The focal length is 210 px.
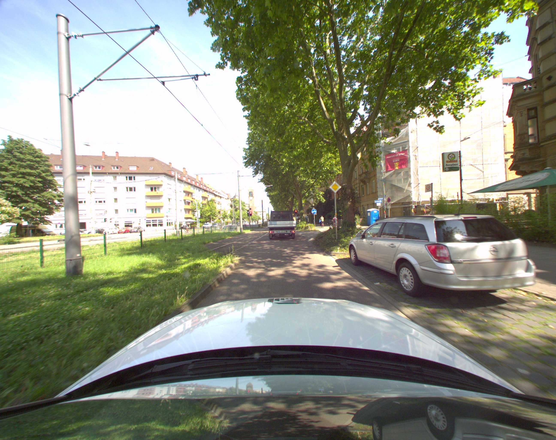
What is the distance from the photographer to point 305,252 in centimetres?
937

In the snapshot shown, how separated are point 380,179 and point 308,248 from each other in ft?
68.2

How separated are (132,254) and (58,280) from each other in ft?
15.8

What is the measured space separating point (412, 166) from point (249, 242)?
21.8 metres

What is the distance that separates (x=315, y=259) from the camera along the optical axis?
7.69 metres

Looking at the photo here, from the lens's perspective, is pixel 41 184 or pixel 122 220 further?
pixel 122 220

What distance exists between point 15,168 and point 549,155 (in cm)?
6151

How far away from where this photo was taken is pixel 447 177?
2586 cm

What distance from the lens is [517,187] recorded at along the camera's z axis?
9.42 m

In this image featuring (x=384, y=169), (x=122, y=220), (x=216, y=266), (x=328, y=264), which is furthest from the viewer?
(x=122, y=220)

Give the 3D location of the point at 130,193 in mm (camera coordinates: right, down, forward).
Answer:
(-39816, -6536, 54611)

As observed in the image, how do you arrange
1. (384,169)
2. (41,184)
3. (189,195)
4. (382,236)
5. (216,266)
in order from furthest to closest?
(189,195)
(41,184)
(384,169)
(216,266)
(382,236)

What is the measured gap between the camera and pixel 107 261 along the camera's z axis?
8138mm

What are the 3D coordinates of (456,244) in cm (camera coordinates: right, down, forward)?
(277, 41, 330)

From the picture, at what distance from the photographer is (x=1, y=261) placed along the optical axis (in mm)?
10585

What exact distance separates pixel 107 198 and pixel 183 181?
20.1 meters

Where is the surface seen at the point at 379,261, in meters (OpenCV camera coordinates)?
(2.33, 1.00, 4.97)

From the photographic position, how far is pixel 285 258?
797cm

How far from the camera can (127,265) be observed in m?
6.89

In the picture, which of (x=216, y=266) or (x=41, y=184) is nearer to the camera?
(x=216, y=266)

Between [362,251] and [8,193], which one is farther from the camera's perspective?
[8,193]

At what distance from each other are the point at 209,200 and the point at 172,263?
75938 mm

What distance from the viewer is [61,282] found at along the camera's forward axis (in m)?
5.21
